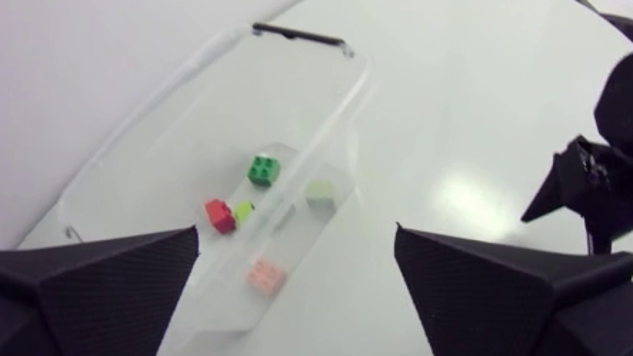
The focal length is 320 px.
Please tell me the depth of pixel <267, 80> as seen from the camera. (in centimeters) ~37 cm.
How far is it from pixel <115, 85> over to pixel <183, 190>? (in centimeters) ~29 cm.
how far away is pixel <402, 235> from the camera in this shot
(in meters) ~0.11 m.
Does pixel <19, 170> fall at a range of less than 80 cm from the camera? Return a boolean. True
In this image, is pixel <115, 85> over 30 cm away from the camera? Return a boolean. True
